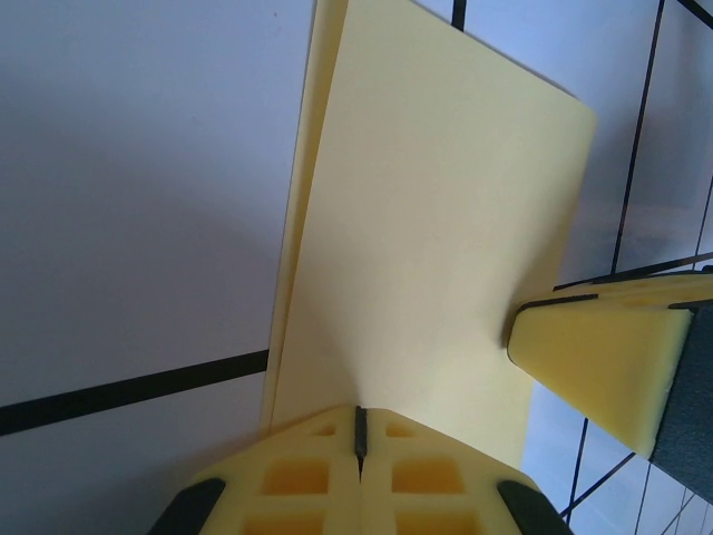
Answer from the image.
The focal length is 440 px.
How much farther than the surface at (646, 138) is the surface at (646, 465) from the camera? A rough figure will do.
Approximately 88mm.
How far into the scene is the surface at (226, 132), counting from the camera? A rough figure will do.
Approximately 66mm.
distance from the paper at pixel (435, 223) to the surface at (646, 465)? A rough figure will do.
Approximately 242mm.
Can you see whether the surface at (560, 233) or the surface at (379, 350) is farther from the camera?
The surface at (560, 233).
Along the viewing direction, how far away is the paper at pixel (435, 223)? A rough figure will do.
Approximately 98mm.
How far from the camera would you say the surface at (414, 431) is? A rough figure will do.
Approximately 79mm.
